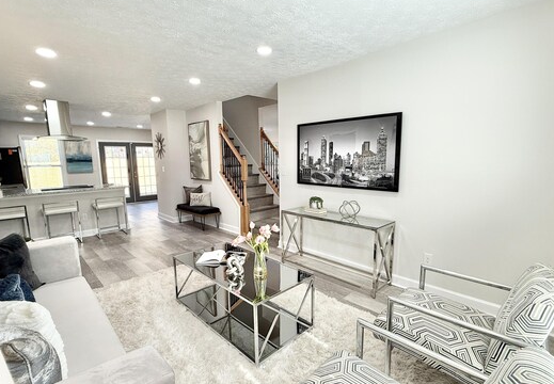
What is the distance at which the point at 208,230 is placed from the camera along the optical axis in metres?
5.25

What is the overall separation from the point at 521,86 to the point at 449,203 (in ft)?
3.51

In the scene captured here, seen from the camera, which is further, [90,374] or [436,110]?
[436,110]

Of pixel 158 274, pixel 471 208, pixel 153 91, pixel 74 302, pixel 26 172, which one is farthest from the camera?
pixel 26 172

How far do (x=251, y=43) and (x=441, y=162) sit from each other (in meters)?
2.12

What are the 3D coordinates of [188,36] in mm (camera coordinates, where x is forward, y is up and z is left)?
(2254, 1376, 779)

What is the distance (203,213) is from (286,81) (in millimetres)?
2913

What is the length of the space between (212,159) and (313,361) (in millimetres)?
4187

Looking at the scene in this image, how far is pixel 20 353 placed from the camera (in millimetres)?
1020

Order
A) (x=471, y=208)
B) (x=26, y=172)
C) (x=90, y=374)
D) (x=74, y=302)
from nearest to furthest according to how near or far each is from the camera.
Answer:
(x=90, y=374)
(x=74, y=302)
(x=471, y=208)
(x=26, y=172)

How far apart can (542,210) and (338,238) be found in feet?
6.37

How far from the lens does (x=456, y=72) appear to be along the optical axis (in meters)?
2.25

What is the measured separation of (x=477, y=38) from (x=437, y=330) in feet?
7.51

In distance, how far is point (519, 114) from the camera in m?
1.99

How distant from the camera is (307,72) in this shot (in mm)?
3286

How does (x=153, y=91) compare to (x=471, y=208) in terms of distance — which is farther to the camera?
(x=153, y=91)

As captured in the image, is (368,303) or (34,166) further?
(34,166)

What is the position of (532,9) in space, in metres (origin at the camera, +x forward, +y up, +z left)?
(1.85, 1.37, -1.91)

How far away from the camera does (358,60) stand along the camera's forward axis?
2.87m

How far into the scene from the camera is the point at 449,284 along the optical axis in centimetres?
253

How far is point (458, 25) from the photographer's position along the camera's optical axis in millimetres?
2120

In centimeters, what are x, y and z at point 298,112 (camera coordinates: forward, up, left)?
(355, 111, -30)

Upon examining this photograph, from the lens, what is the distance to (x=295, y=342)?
2.07m
